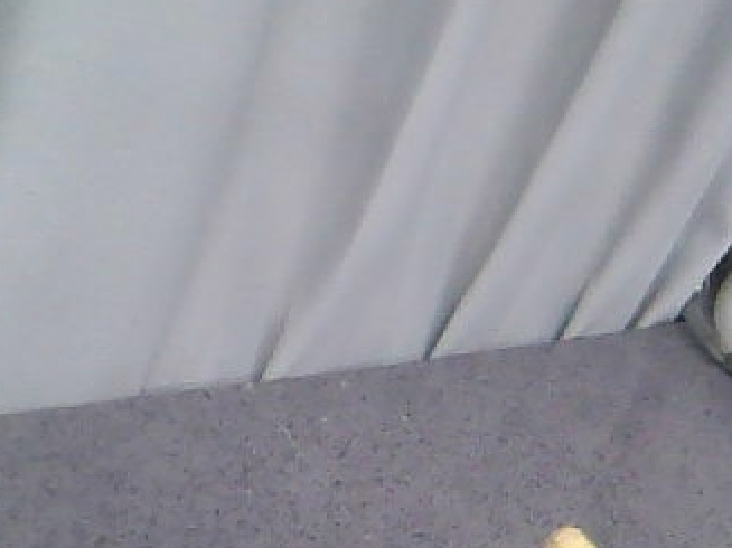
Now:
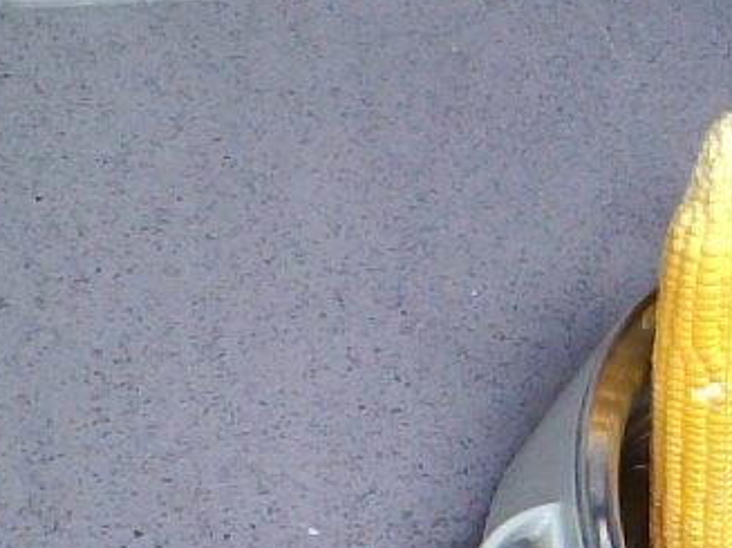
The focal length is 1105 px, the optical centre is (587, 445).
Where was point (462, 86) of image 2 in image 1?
[118, 511]
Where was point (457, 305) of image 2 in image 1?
out of view
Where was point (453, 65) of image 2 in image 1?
[105, 488]
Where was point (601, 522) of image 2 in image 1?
out of view
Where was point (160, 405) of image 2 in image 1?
out of view
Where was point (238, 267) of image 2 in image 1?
out of view
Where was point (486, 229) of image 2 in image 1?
out of view
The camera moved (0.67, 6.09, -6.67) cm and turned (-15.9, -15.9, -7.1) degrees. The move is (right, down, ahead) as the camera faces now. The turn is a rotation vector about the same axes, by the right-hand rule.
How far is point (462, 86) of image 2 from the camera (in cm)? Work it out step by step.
Match in image 1: (118, 511)
Lens distortion: small
Corrected for the turn = (118, 511) rotated by (15.9, 15.9, 7.1) degrees = (457, 168)
Disparity in y = 168 − 86 = 82 px
Pixels from centre = 168 − 445 = -277 px
Depth = (focal length × move down − pixels from centre × move ahead) / disparity = (1105 × 6.09 − (-277) × (-6.67)) / 82 = (6729.45 − 1847.59) / 82 = 4881.86 / 82 = 59.5 cm
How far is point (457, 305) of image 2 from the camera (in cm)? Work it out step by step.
Match in image 1: out of view, so can't triangulate
Depth by eye ≈ 52.9 cm
